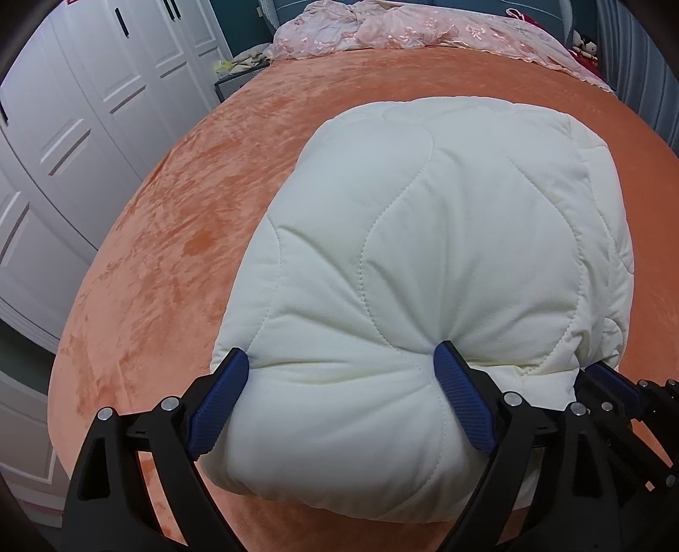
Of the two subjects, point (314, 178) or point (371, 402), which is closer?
point (371, 402)

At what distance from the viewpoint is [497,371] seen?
0.101 m

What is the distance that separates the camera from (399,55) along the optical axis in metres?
0.651

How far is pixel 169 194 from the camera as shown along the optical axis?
0.360m

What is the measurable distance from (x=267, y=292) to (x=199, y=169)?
386mm

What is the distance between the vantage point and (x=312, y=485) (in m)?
0.080

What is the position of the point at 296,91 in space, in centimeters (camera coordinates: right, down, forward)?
(-10.7, -45.8, 53.0)

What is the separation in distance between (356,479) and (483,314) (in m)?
0.088

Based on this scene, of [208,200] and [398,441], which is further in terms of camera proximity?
[208,200]

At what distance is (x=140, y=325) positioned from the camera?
0.221m

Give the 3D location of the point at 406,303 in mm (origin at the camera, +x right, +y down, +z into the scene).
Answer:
(30, 12, 114)

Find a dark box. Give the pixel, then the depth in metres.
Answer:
[233, 83], 1.238 metres

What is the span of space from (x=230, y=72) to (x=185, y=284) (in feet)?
5.687

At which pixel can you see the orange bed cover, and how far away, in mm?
[161,237], 296 mm

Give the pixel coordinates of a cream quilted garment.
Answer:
(446, 212)

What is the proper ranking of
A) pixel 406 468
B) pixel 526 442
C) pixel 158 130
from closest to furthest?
pixel 526 442 < pixel 406 468 < pixel 158 130

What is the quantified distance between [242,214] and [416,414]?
0.875ft

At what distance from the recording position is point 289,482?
0.081 m

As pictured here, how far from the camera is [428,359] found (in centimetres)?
10.7

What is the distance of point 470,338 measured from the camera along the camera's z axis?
0.355ft
